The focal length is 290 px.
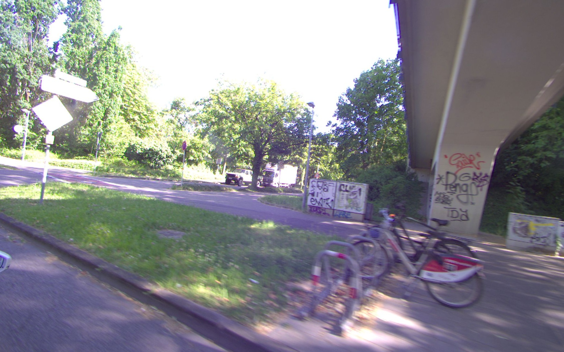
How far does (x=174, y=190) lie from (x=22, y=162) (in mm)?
18577

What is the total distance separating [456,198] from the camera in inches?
411

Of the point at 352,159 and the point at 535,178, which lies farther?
the point at 352,159

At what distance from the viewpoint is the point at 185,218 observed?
281 inches

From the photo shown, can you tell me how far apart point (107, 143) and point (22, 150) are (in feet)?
24.8

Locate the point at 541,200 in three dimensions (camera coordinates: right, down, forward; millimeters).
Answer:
(14608, 901, 16382)

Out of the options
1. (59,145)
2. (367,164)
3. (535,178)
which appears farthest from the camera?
(59,145)

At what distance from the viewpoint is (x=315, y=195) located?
39.2ft

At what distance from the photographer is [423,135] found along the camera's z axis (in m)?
13.2

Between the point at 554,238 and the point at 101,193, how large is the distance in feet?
47.3

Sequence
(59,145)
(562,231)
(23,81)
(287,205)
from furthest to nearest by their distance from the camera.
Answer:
(59,145)
(23,81)
(287,205)
(562,231)

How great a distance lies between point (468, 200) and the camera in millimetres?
10267

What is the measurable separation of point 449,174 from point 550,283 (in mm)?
5322

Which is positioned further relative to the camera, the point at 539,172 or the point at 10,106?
the point at 10,106

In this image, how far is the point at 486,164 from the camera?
9578 millimetres

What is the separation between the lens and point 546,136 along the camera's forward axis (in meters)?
15.6

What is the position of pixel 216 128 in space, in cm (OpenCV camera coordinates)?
(-541, -427, 2341)

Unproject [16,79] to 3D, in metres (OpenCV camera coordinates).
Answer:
(-25.54, -9.63, 27.80)

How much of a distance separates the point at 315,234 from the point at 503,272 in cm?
387

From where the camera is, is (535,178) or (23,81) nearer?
(535,178)

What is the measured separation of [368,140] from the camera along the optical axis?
20172 millimetres

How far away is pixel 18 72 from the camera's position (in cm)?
3055

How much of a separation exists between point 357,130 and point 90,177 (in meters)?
20.3
